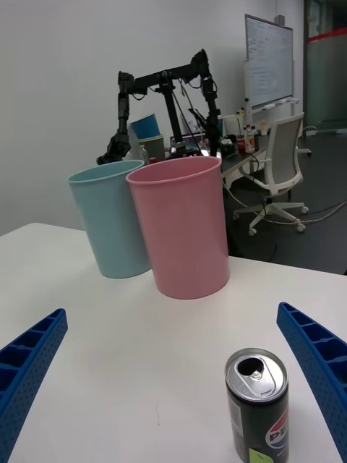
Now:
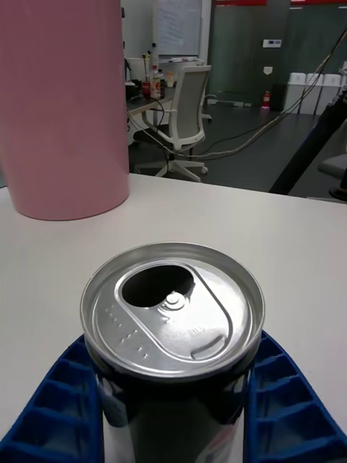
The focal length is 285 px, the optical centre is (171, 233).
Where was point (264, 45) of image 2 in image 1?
out of view
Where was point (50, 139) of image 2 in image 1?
[181, 255]
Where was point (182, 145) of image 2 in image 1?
[279, 190]
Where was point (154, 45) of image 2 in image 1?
[247, 99]
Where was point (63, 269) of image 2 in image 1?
[191, 335]
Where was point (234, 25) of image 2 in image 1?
[331, 55]
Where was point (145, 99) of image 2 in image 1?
[240, 155]
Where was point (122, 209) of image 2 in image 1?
[224, 290]
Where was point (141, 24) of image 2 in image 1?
[234, 83]
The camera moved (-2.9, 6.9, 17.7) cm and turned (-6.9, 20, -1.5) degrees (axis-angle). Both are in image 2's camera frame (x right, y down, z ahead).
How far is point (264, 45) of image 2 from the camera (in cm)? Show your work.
Same point in image 1: out of view, so can't triangulate
Depth by eye ~ 572.1 cm
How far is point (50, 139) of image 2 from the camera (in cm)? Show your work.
Same point in image 1: (181, 255)
Lens distortion: small
Corrected for the turn = (181, 255) rotated by (6.9, -20, 1.5) degrees = (78, 219)
Disparity in y = 219 - 139 = 80 px
Pixels from centre = 219 - 233 = -14 px
Depth = (focal length * move down - pixels from centre * move ahead) / disparity = (285 * 6.9 - (-14) * 17.7) / 80 = (1966.5 - (-247.8)) / 80 = 2214.3 / 80 = 27.7 cm
